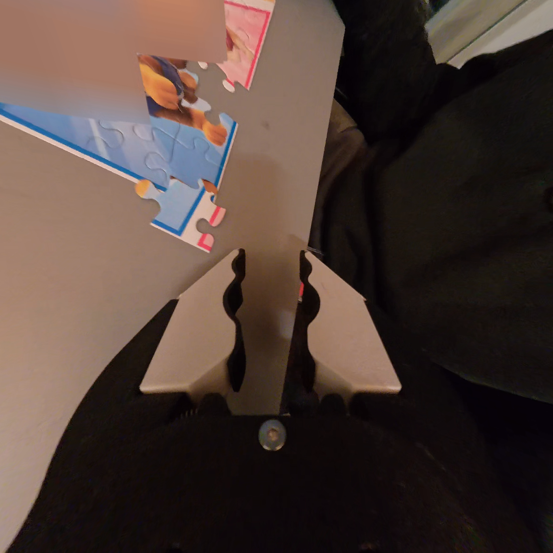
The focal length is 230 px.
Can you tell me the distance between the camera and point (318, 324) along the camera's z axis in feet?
0.273

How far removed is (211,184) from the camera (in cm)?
15.4

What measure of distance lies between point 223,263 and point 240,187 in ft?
0.244

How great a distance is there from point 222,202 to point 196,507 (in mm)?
149

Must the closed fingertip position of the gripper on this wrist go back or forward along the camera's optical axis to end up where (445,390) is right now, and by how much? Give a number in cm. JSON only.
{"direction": "back", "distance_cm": 9.0}

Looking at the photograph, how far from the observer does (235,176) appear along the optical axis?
16.5 cm

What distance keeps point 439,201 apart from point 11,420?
13.30 inches

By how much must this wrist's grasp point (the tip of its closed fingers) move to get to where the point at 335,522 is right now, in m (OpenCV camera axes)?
(0.010, 0.056, -0.114)

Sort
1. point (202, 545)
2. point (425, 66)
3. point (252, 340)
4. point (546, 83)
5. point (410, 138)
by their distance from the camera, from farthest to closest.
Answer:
point (425, 66) → point (410, 138) → point (546, 83) → point (252, 340) → point (202, 545)

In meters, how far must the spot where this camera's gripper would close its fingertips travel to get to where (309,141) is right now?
0.132

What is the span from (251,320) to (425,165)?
0.251m

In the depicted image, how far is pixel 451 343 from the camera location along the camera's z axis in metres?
0.211

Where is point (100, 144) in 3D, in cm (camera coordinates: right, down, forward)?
(-9.2, -6.9, 12.1)

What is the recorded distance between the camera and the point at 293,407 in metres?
0.182

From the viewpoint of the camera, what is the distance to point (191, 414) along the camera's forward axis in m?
0.065

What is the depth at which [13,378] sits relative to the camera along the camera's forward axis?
0.093 meters

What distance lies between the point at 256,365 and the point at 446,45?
3787 mm

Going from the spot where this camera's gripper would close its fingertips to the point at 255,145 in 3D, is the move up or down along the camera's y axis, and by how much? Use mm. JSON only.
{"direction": "up", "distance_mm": 87}

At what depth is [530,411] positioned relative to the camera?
191 millimetres

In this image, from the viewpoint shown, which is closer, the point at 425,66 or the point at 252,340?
the point at 252,340

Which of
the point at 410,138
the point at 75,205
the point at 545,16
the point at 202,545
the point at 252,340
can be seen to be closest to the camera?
the point at 202,545

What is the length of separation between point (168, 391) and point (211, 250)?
98 millimetres

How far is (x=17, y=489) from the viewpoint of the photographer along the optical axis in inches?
3.52

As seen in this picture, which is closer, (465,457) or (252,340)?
(465,457)

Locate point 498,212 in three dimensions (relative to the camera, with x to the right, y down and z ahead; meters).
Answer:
(0.206, -0.060, 0.215)

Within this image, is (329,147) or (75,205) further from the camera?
(329,147)

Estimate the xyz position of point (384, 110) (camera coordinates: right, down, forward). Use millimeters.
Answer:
(161, -246, 344)
